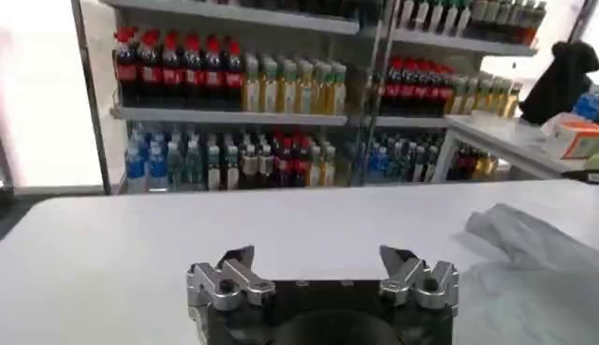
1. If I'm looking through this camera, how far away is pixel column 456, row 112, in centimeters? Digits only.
150.1
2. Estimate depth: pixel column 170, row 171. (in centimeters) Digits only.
119.0
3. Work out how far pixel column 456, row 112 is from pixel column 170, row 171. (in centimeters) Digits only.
133.1
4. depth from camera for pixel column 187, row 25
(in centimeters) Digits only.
130.3
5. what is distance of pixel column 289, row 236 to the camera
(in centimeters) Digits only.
41.1
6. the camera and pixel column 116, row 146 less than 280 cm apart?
Yes.
